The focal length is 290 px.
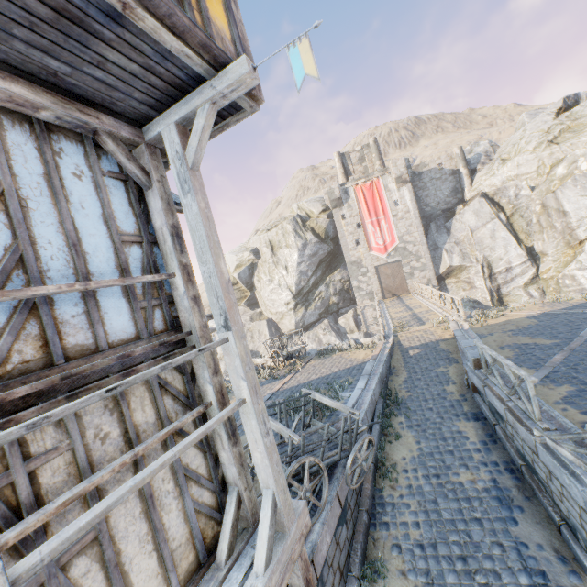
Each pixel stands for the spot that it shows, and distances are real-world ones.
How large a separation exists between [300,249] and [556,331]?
2767 cm

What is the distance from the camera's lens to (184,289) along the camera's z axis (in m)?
4.14

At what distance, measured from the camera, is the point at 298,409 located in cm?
1016

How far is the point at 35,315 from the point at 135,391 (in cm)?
134

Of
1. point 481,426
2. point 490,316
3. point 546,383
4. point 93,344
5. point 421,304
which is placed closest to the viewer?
point 93,344

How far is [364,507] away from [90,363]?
24.2ft

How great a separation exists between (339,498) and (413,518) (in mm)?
2447

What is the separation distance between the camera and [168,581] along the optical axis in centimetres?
338

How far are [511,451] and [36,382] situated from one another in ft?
32.3

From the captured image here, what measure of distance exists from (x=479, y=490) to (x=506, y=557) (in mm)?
1474

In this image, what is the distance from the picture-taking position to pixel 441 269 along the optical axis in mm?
32656

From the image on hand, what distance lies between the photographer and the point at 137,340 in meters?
3.73

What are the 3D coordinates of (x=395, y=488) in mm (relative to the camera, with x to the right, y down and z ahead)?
(2736, 5214, 7852)

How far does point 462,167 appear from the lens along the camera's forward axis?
3319 cm

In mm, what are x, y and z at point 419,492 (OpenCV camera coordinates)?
(3234, 5116, 7527)

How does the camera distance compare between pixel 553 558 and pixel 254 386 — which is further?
pixel 553 558

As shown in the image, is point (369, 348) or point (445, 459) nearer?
point (445, 459)

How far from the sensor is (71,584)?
2605mm

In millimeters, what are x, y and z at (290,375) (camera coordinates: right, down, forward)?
(-159, 4062, 14523)

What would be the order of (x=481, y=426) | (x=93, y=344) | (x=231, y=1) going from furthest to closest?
(x=481, y=426) → (x=231, y=1) → (x=93, y=344)

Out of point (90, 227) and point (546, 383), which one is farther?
point (546, 383)

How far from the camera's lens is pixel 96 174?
3.73 m

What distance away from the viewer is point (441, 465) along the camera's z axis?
8.07 m
